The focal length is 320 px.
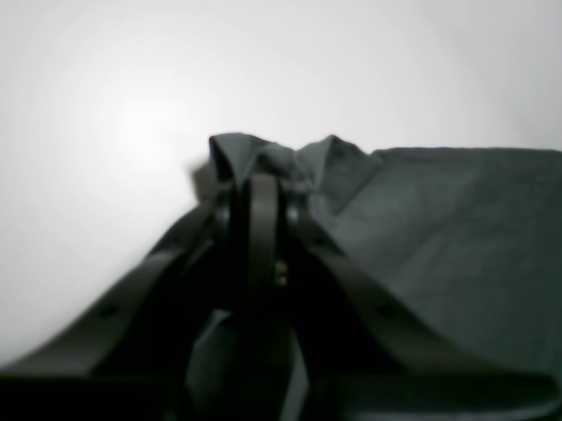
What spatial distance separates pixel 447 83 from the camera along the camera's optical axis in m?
0.204

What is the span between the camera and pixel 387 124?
0.179 metres

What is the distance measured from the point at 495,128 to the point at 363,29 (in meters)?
0.116

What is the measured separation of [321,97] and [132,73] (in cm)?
8.8

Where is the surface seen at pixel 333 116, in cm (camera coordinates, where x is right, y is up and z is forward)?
(2.6, 4.7, 16.3)

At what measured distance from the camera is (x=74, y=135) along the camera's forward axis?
108 mm

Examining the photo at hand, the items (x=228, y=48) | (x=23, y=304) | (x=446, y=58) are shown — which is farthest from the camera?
(x=446, y=58)

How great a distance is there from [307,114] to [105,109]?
8.9 centimetres

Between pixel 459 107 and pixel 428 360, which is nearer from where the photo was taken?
pixel 428 360

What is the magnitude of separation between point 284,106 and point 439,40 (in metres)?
0.122

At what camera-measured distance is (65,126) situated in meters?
0.107

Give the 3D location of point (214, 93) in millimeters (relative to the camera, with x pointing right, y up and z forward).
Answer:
(-29, 50, 135)

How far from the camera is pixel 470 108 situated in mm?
213

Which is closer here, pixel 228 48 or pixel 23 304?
pixel 23 304

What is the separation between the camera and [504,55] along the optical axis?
234mm

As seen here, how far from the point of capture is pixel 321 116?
0.160 metres

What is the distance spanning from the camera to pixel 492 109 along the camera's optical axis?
0.223m

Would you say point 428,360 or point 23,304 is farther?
point 23,304

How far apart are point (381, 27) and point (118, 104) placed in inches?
5.80

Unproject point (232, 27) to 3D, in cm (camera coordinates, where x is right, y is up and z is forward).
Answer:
(-2.2, 8.1, 14.0)

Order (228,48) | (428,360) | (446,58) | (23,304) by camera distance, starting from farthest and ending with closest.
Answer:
(446,58)
(228,48)
(23,304)
(428,360)

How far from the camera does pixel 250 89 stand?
14.3cm

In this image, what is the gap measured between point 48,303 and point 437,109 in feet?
0.713
